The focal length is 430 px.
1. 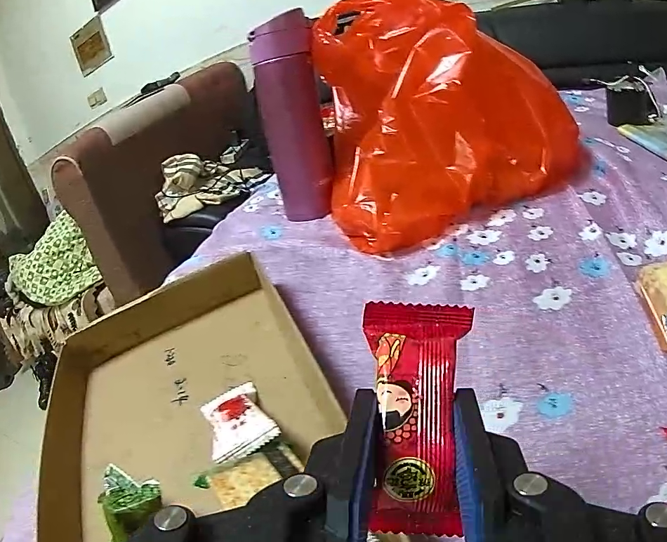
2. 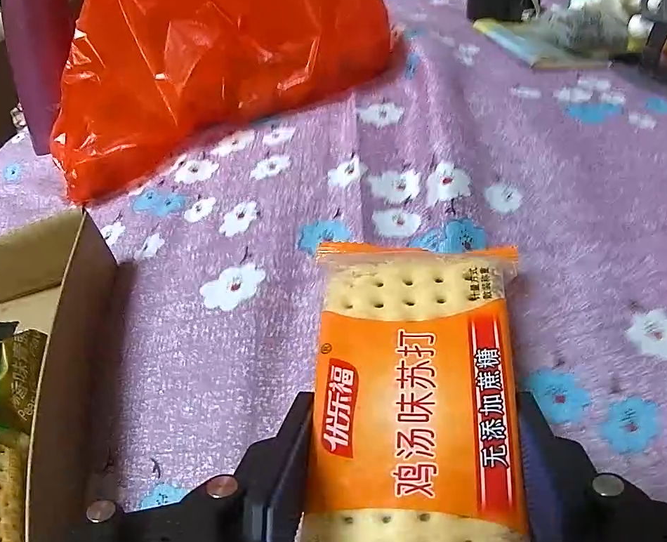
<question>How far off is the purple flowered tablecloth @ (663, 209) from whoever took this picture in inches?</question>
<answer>6.4</answer>
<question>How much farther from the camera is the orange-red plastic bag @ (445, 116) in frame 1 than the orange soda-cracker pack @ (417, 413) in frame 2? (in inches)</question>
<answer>9.1</answer>
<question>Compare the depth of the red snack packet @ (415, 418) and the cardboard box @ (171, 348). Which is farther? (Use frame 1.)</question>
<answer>cardboard box</answer>
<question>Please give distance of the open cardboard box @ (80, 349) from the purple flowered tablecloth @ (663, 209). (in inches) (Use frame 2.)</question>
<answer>10.5</answer>
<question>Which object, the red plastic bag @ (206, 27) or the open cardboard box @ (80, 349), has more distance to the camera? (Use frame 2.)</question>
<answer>red plastic bag</answer>
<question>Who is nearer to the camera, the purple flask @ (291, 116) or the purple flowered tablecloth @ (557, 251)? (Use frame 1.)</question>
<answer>purple flowered tablecloth</answer>
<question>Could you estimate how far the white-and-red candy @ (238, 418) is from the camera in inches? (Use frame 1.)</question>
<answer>8.9</answer>
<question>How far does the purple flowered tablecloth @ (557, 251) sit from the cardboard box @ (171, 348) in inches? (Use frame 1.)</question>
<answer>12.7</answer>
